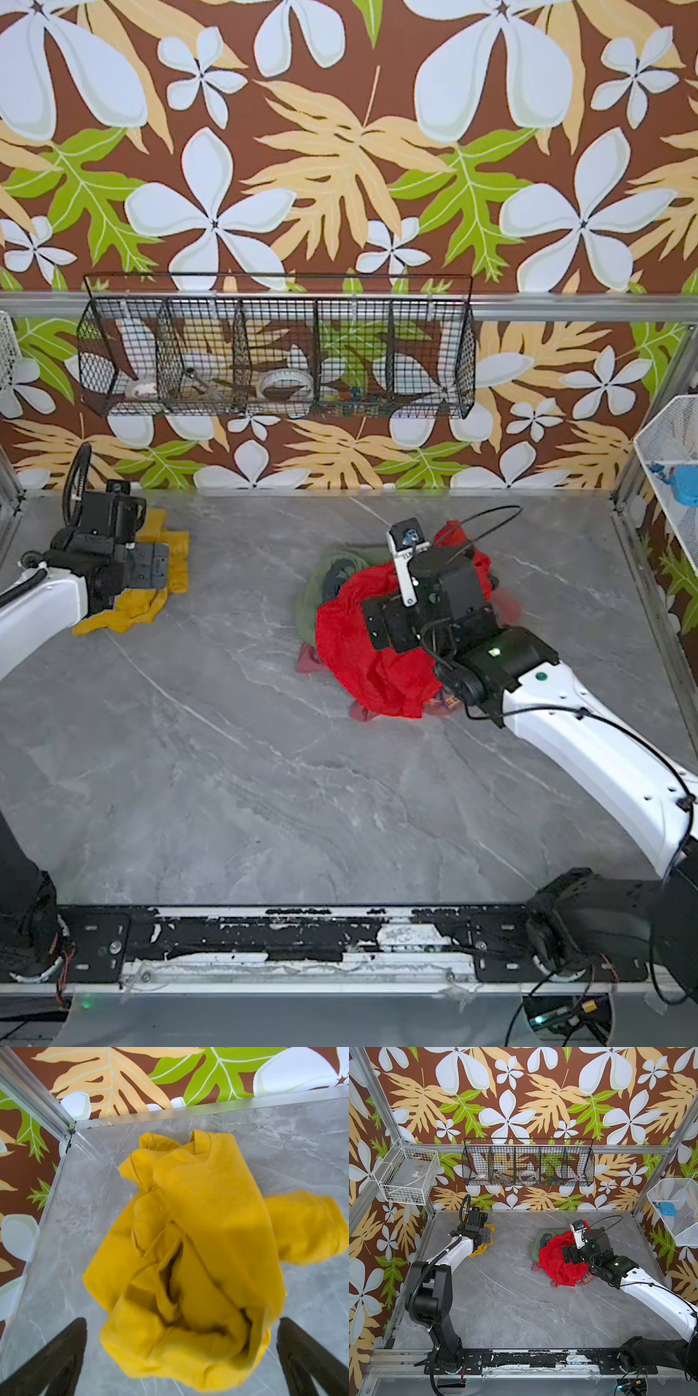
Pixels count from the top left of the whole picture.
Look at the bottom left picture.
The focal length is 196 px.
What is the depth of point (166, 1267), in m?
0.147
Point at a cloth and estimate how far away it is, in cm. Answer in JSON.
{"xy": [204, 1243], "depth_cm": 12.5}
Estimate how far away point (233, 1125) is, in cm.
27.7
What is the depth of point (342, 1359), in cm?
17.3
